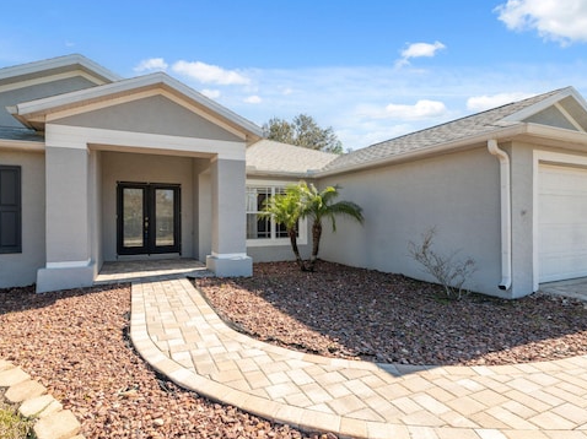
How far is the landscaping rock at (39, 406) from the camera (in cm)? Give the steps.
Opposite edges: (17, 411), (57, 401)
Physical size ≈ 38.1 cm
Size in pixels = √((57 - 17)² + (411 - 401)²) = 41 px
Focal length ≈ 330 px
Depth = focal length × physical size / size in pixels = 330 × 38.1 / 41 = 306.7 cm
